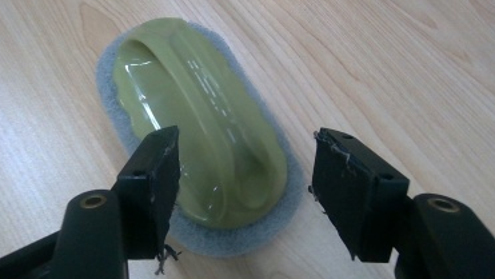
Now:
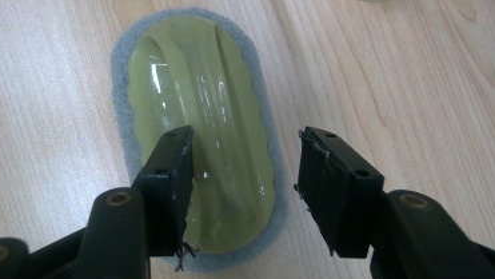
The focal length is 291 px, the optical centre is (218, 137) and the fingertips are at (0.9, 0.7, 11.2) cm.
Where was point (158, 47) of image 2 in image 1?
[139, 45]
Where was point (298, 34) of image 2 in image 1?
[254, 27]
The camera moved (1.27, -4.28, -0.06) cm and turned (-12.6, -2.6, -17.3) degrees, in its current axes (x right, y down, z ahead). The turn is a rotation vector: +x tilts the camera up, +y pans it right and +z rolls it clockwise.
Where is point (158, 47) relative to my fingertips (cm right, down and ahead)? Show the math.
Match in image 1: (139, 45)
Lens distortion: small
Without the rotation = (139, 45) rotated by (12.6, 2.6, 17.3) degrees = (189, -50)
Parallax in y = -50 − 47 = -97 px
Pixels from centre = -50 − 137 = -187 px
Depth = (focal length × move down − pixels from centre × move ahead) / parallax = (291 × (-4.28) − (-187) × (-0.06)) / (-97) = (-1245.48 − 11.22) / (-97) = -1256.7 / (-97) = 13.0 cm
Right of the camera = (x − centre x) × depth / focal length = (158 − 218) × 13.0 / 291 = -2.7 cm
Down from the camera = (y − centre y) × depth / focal length = (47 − 137) × 13.0 / 291 = -4.0 cm
From the fingertips = (right, down, depth) − fingertips = (-2.7, -4.0, 13.0) − (0.9, 0.7, 11.2) = (-3.6, -4.7, 1.8) cm
If I closed now, would that point be between the fingertips? no
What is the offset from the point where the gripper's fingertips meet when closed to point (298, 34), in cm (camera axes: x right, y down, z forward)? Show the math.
Match in image 1: (254, 27)
Lens distortion: small
Without the rotation = (254, 27) rotated by (12.6, 2.6, 17.3) degrees = (318, -34)
Parallax in y = -34 − 34 = -68 px
Pixels from centre = -34 − 137 = -171 px
Depth = (focal length × move down − pixels from centre × move ahead) / parallax = (291 × (-4.28) − (-171) × (-0.06)) / (-68) = (-1245.48 − 10.26) / (-68) = -1255.74 / (-68) = 18.5 cm
Right of the camera = (x − centre x) × depth / focal length = (298 − 218) × 18.5 / 291 = 5.1 cm
Down from the camera = (y − centre y) × depth / focal length = (34 − 137) × 18.5 / 291 = -6.5 cm
From the fingertips = (right, down, depth) − fingertips = (5.1, -6.5, 18.5) − (0.9, 0.7, 11.2) = (4.2, -7.2, 7.3) cm
If I closed now, would that point be between the fingertips? no
